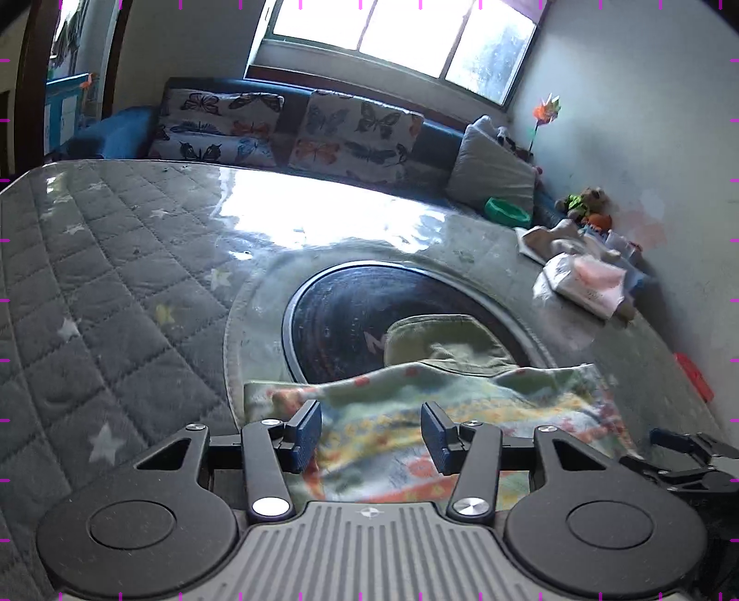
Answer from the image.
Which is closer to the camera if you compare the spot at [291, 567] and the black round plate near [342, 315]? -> the spot at [291, 567]
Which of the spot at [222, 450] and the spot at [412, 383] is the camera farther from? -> the spot at [412, 383]
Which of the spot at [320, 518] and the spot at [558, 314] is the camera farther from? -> the spot at [558, 314]
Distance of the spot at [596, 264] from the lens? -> 45.1cm
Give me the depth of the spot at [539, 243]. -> 58.5cm
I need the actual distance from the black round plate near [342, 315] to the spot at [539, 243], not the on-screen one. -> 47.8cm
